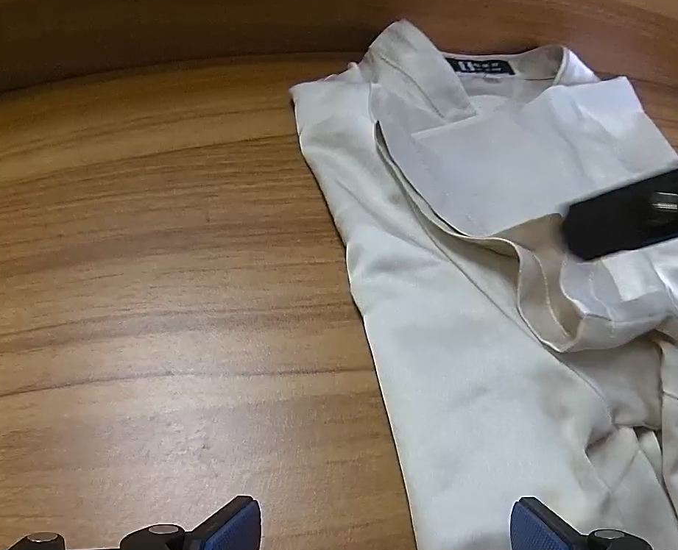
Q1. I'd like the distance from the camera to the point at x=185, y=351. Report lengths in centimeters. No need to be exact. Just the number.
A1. 22

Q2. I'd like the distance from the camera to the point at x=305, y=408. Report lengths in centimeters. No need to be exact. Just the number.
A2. 21

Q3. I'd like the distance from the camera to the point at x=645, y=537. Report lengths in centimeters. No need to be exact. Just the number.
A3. 17

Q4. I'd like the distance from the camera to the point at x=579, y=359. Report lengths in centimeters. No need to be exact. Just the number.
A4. 22

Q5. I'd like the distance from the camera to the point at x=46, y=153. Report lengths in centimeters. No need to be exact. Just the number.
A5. 30

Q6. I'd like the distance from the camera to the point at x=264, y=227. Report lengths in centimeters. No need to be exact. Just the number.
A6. 27

